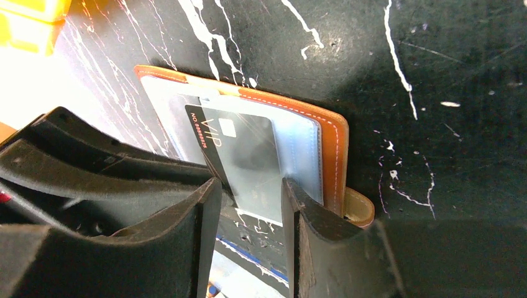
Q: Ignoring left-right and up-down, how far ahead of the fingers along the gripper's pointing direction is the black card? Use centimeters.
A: 1.7 cm.
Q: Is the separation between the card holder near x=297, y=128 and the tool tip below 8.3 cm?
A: Yes.
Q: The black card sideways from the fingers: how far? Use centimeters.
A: Left 0.7 cm.
